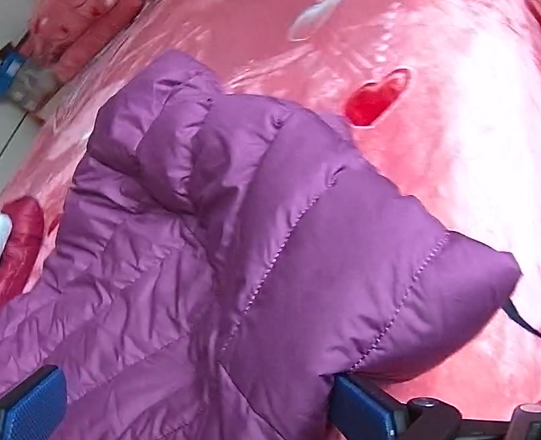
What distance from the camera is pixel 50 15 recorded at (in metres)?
1.581

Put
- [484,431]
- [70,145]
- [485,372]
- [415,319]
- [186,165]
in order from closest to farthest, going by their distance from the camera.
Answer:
[484,431] < [415,319] < [485,372] < [186,165] < [70,145]

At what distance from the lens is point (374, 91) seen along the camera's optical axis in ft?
1.151

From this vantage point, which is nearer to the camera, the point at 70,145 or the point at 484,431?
the point at 484,431

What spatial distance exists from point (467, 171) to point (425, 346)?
14.7 cm

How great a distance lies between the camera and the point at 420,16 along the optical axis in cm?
37.3

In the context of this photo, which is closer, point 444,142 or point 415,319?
point 415,319

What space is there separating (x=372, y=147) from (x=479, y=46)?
116 mm

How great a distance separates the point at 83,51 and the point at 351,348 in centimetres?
178.7

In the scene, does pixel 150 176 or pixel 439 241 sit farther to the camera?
pixel 150 176

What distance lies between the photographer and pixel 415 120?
0.988 feet

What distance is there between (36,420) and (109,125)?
219 mm

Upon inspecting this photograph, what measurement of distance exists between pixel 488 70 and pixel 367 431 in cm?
27.9

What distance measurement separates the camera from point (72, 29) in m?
1.564

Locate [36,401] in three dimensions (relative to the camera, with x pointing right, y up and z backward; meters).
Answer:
(-0.054, -0.042, -0.100)

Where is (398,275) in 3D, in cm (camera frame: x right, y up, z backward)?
(3.8, -1.6, -14.4)

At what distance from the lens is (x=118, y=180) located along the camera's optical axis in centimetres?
29.8

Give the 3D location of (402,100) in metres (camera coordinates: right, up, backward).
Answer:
(0.090, 0.081, -0.322)

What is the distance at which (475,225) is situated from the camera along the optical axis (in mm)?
246

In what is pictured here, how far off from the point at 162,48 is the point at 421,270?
91.5cm

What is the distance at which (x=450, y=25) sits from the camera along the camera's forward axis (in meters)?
0.343

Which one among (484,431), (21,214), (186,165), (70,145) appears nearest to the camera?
(484,431)

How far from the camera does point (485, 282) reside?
0.141 meters
